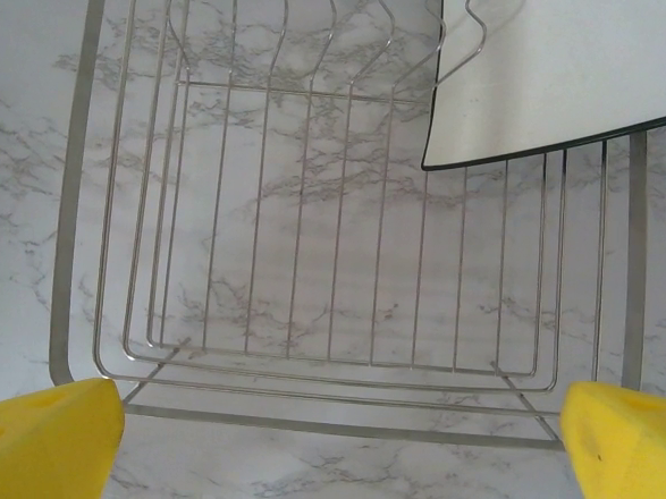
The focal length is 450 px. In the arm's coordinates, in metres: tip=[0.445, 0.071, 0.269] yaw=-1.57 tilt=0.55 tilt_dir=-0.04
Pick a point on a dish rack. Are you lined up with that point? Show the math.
Dish rack: at (283, 277)
Going straight down, the gripper lands at: (336, 316)
Gap right in the image ~ -0.042 m
Gap up in the image ~ 0.030 m
Image right, in the arm's axes = (cos(yaw), sin(yaw)) = (cos(-1.57), sin(-1.57)) = (0.001, -1.000)
Image up, in the arm's axes = (-sin(yaw), cos(yaw)) = (1.000, 0.001)
Move = gap right * image right + gap up * image up = -0.042 * (0.001, -1.000) + 0.030 * (1.000, 0.001) = (0.030, 0.042) m
Target = tip + move = (0.445, 0.071) + (0.030, 0.042) = (0.475, 0.113) m
Distance to move = sqrt(0.030**2 + 0.042**2) = 0.052 m
Lined up (within 0.02 m)? 0.052 >= 0.02, so no
